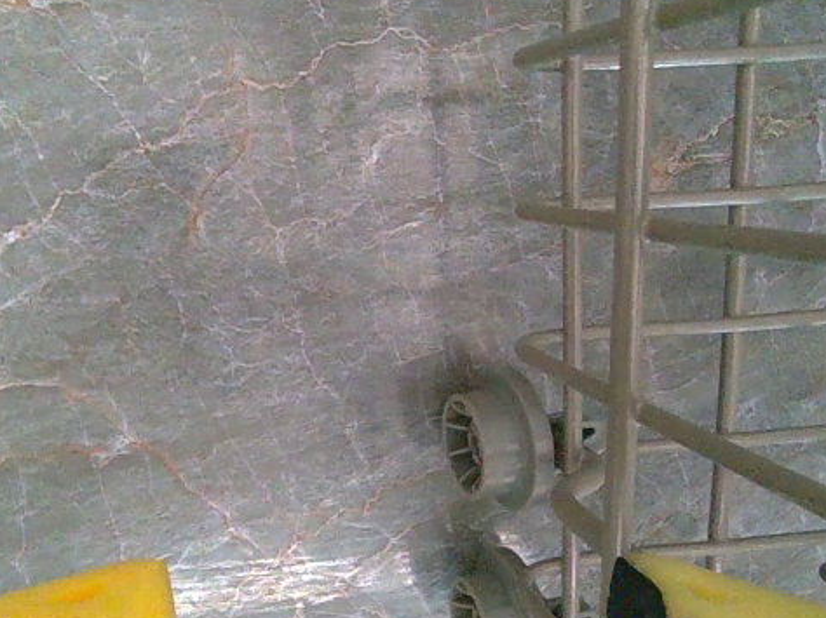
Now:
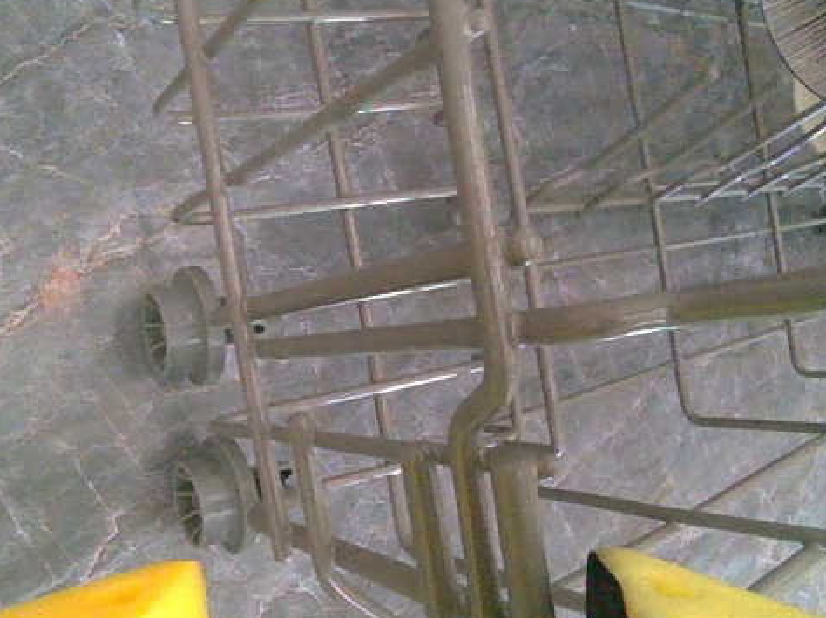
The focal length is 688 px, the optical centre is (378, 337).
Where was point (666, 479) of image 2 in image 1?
out of view
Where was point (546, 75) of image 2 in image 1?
out of view
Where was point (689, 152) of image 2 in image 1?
out of view
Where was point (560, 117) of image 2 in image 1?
out of view
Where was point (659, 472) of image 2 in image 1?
out of view
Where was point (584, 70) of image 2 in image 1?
out of view
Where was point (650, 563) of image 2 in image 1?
on the gripper
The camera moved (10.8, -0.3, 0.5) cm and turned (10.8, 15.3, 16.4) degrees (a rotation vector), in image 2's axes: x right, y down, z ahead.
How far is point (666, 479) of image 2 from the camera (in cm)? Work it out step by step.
Match in image 1: out of view, so can't triangulate
Depth ≈ 35.9 cm
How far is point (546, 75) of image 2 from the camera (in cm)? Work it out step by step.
Match in image 1: out of view, so can't triangulate
Depth ≈ 33.2 cm
